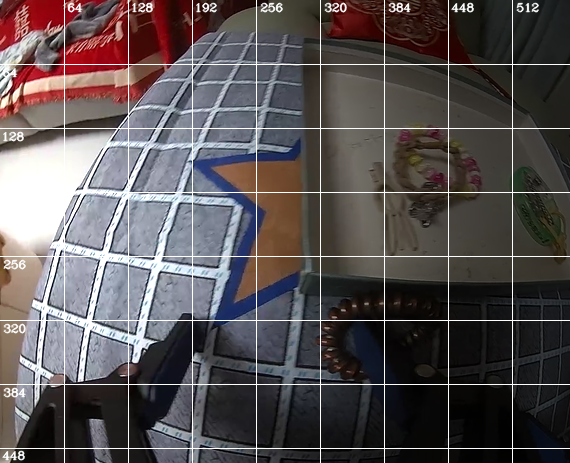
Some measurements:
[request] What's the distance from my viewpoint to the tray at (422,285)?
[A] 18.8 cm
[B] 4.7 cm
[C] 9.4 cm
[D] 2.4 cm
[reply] C
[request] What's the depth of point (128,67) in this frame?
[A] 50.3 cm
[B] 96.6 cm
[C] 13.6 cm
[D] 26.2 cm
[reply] A
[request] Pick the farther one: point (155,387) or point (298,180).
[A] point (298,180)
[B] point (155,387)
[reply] A
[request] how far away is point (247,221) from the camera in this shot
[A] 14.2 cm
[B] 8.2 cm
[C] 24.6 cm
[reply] A
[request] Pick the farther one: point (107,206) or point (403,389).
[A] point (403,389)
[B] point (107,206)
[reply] B
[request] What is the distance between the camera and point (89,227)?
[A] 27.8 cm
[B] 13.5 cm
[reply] B
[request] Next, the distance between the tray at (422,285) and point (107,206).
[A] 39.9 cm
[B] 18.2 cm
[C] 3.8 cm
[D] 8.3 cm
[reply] B
